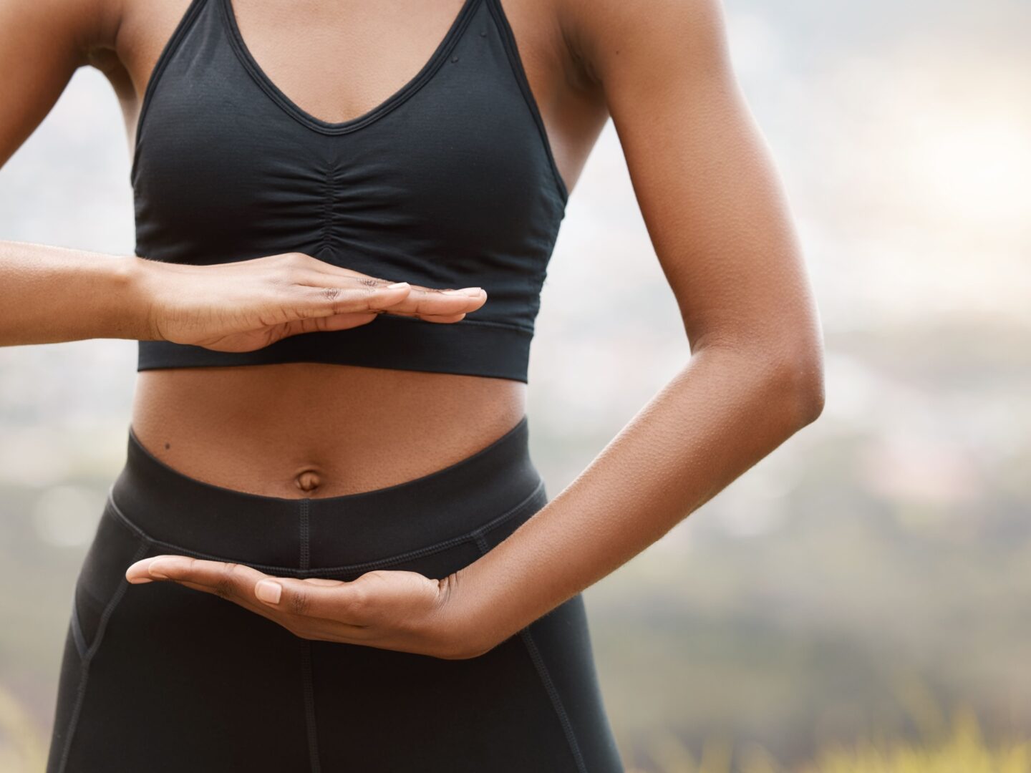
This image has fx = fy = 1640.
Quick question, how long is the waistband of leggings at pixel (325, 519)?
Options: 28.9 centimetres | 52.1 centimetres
28.9 centimetres

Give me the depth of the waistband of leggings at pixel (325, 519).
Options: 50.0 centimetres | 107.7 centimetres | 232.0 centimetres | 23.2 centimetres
107.7 centimetres

